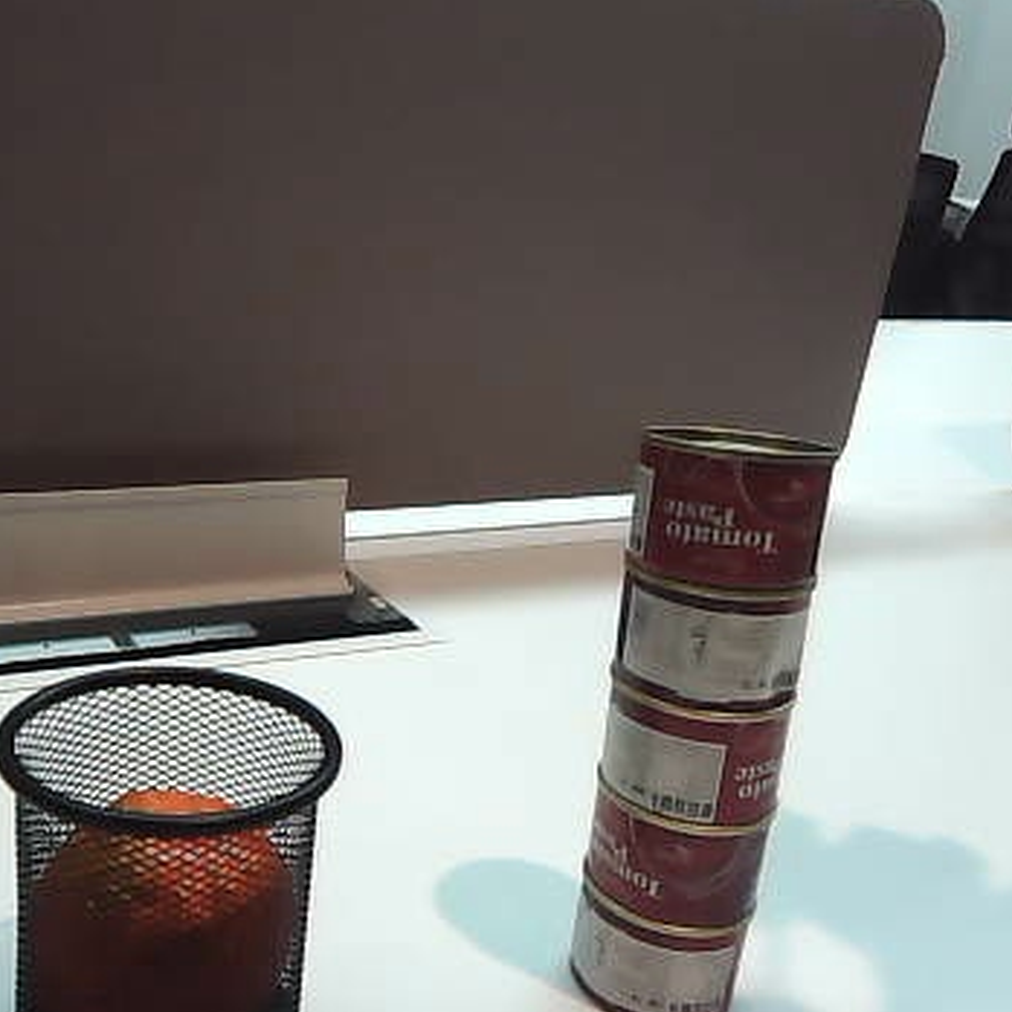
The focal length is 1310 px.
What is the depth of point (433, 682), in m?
0.63
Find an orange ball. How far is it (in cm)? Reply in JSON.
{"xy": [160, 935], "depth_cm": 32.7}
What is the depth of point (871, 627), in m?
0.76
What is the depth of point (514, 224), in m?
0.77
